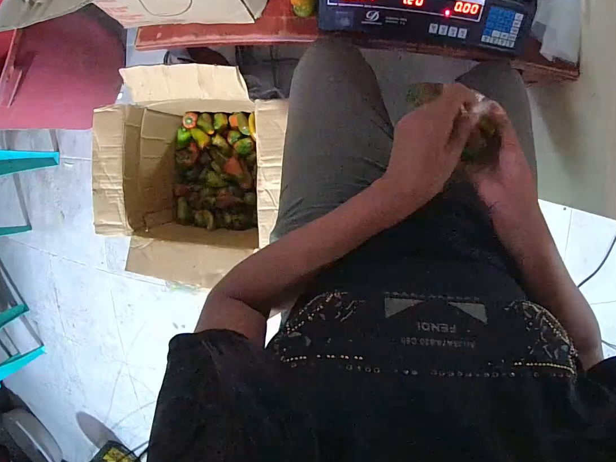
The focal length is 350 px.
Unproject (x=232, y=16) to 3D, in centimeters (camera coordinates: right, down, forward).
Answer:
(-14.2, -33.9, 48.5)

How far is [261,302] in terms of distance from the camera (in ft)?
1.23

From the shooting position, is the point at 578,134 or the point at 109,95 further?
the point at 109,95

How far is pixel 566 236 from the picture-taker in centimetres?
88.1

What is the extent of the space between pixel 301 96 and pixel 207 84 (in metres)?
0.23

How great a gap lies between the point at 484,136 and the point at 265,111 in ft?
1.34

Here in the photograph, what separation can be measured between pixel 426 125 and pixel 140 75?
59.4cm

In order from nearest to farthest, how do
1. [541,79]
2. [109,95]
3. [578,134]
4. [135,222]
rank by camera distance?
[578,134], [541,79], [135,222], [109,95]

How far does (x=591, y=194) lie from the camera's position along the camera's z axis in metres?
0.43

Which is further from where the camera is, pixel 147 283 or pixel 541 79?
pixel 147 283

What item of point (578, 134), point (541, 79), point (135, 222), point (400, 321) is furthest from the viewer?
point (135, 222)

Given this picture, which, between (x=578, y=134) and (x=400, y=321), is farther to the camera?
(x=578, y=134)

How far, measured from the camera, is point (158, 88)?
0.64 m

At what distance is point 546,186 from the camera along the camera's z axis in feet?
1.97

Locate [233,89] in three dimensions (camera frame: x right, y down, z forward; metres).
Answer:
(-0.149, -0.256, 0.606)

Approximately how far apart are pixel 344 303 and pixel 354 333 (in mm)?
30

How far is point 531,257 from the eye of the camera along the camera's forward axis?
0.31 metres

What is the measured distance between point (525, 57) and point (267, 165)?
0.51 metres

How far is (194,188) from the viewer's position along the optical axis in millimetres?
932

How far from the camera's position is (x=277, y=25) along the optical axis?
1.667ft

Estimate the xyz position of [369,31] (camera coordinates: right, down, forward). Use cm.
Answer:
(8.5, -30.6, 46.6)

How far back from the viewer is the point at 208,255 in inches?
27.54

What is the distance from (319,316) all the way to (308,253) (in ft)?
0.34
